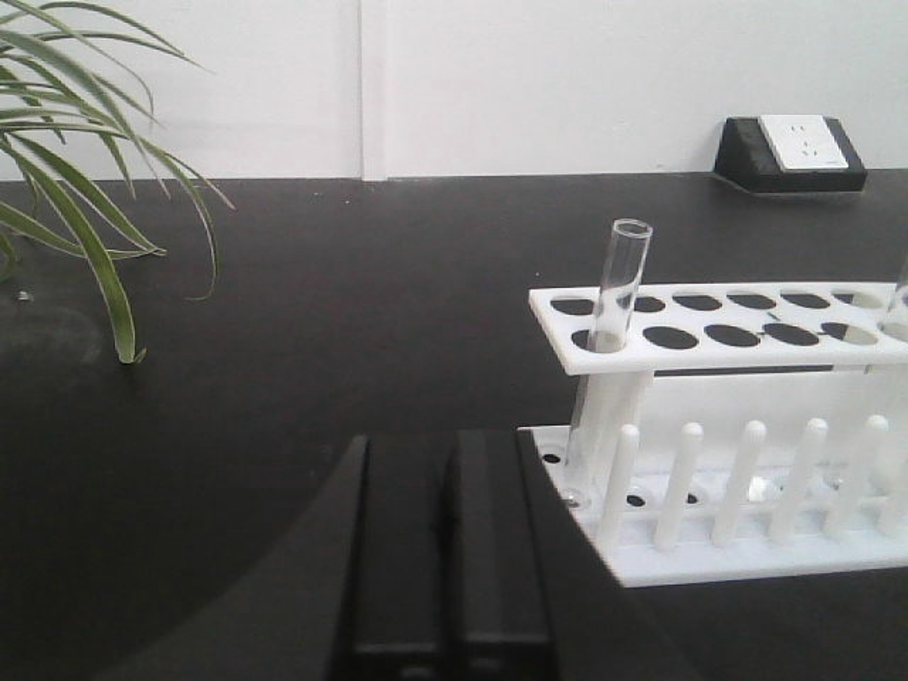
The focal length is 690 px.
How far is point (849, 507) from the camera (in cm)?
31.6
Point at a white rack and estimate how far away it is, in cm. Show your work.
Pixel: (748, 474)
Edge pixels: (717, 284), (724, 577)
Span in the image = √((724 − 717)² + (577 − 284)²) = 293 px
True span ≈ 13.7 cm
Depth = focal length × true span ÷ span in the image = 690 × 13.7 ÷ 293 = 32.3 cm
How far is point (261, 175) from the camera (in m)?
0.779
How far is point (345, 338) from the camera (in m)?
0.476
